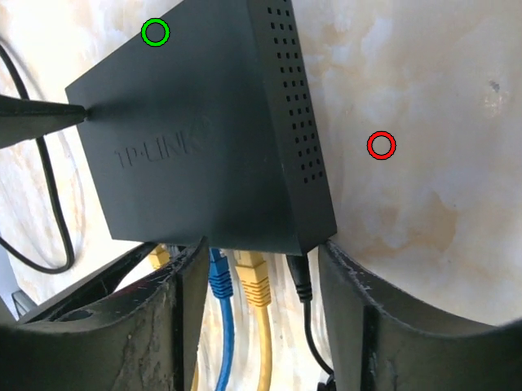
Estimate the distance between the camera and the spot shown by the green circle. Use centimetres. About 14.6 cm
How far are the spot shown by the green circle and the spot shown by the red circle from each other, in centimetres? About 10.2 cm
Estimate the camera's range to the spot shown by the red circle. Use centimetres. About 12.1 cm
